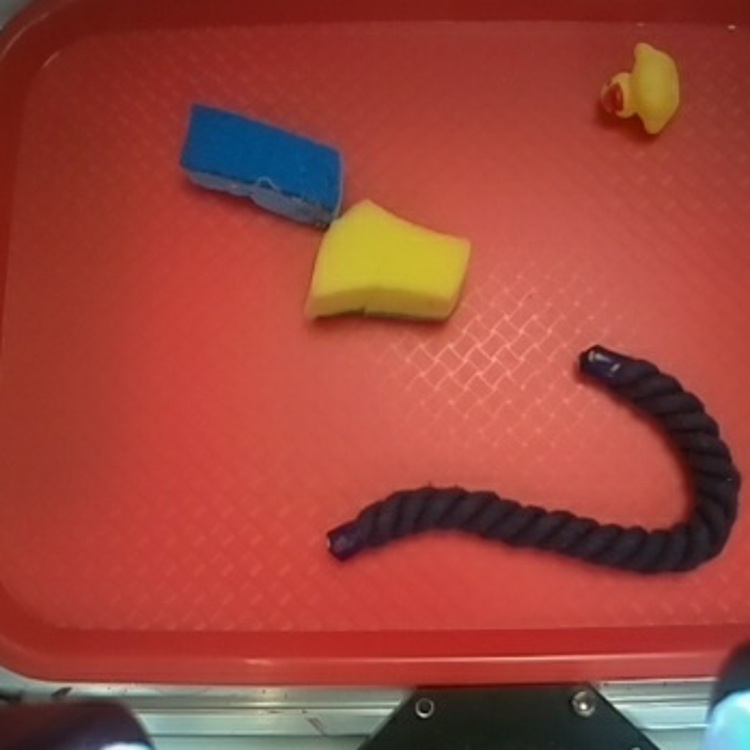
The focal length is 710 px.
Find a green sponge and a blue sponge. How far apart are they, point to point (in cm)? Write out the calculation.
Green sponge: at (386, 268), depth ~ 25.8 cm
Blue sponge: at (259, 162), depth ~ 27.3 cm
Gap in the image plane ~ 6.9 cm
Depth gap = 27.3 - 25.8 = 1.5 cm
Straight-line distance = sqrt(gap in the image plane**2 + depth gap**2) = sqrt(6.9**2 + 1.5**2) = 7.1 cm
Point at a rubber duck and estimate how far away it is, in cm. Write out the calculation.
Pixel: (645, 89)
Opposite edges: (629, 120), (665, 53)
Apparent size = sqrt((665 - 629)**2 + (120 - 53)**2) = 76 px
Physical size ~ 2.8 cm
Distance from the camera = focal length * physical size / apparent size = 710 * 2.8 / 76 = 26.2 cm
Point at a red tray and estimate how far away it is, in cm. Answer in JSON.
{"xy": [52, 490], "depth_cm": 28.5}
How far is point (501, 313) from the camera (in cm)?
29.0
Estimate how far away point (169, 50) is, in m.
0.302
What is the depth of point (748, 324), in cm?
29.0
